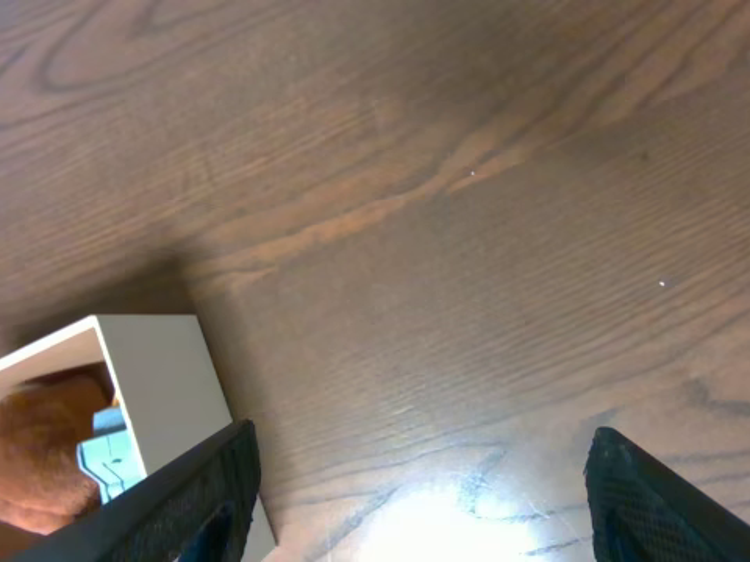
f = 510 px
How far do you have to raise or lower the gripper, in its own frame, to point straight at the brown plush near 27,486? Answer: Down: 180 mm.
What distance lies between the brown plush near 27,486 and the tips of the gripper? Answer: 348 mm.
